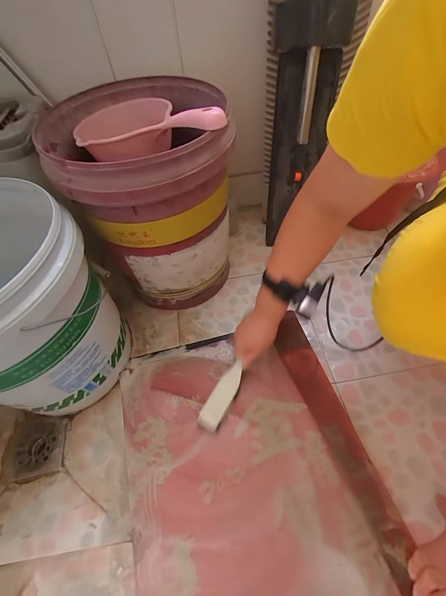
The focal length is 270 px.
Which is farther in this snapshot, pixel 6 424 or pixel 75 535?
pixel 6 424

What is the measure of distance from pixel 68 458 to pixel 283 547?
395mm

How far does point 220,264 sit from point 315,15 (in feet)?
1.442

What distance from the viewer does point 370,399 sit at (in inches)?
19.80

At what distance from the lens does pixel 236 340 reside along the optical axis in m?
0.513

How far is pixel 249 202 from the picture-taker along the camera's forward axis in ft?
2.767

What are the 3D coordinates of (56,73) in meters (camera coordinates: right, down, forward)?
(-0.457, -0.614, 0.729)

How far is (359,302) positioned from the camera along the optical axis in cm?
61.8

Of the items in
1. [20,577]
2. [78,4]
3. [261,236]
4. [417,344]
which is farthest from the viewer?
[261,236]

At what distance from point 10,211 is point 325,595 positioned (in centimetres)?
73.3

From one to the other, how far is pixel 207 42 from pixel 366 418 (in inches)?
32.46

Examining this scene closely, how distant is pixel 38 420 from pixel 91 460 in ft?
0.491

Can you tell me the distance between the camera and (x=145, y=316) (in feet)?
2.103

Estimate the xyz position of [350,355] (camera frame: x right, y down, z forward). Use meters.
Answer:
(0.268, 0.119, 0.556)

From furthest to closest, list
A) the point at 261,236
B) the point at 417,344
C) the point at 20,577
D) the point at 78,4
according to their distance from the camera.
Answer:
the point at 261,236
the point at 78,4
the point at 20,577
the point at 417,344

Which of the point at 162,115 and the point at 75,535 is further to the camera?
the point at 162,115

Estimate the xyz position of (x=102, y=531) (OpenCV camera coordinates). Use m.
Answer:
(-0.191, 0.369, 0.421)

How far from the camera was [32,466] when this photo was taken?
19.32 inches

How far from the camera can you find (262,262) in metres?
0.717

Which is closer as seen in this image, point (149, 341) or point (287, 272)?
point (287, 272)

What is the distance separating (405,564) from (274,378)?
302 millimetres

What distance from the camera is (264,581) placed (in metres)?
0.371

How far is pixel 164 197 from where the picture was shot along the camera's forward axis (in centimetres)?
36.9
